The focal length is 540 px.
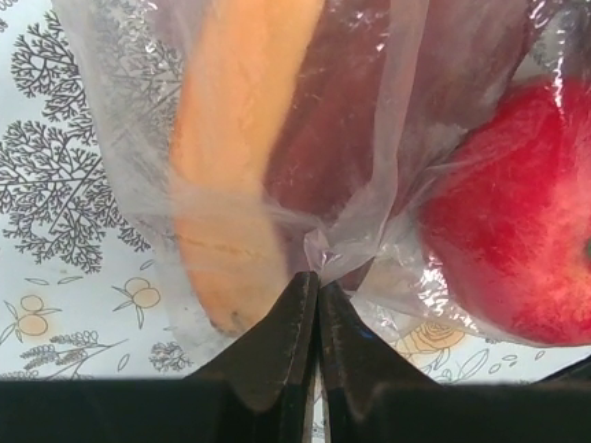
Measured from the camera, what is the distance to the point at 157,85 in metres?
0.17

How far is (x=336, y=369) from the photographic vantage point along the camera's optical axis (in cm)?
8.3

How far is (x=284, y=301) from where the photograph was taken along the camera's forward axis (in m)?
0.12

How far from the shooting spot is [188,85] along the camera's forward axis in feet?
0.56

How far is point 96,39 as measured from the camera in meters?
0.17

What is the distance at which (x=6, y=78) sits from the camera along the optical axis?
0.558 ft

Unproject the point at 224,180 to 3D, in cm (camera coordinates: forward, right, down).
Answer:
(17.4, -2.3, -1.3)

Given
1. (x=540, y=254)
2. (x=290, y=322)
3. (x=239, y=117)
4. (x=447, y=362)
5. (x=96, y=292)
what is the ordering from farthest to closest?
(x=447, y=362)
(x=96, y=292)
(x=239, y=117)
(x=540, y=254)
(x=290, y=322)

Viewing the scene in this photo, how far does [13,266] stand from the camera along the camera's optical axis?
0.20 m

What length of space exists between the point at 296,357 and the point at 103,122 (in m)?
0.12

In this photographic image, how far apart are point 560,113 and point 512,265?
44mm

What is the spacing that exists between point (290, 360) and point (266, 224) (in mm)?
92

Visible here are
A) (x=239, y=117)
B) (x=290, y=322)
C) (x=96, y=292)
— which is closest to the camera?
(x=290, y=322)

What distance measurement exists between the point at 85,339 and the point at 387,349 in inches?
6.67

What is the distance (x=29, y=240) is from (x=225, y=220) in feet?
0.25

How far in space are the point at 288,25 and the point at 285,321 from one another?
0.292ft

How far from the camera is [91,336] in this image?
0.22 metres

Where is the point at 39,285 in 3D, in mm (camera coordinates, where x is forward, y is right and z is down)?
(209, -98, 25)

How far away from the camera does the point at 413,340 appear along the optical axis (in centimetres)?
23.3

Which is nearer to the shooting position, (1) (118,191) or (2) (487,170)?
(2) (487,170)

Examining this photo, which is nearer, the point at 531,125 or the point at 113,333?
the point at 531,125

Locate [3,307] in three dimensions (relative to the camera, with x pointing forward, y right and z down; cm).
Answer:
(21.4, -11.4, 3.4)

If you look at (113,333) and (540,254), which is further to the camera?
(113,333)
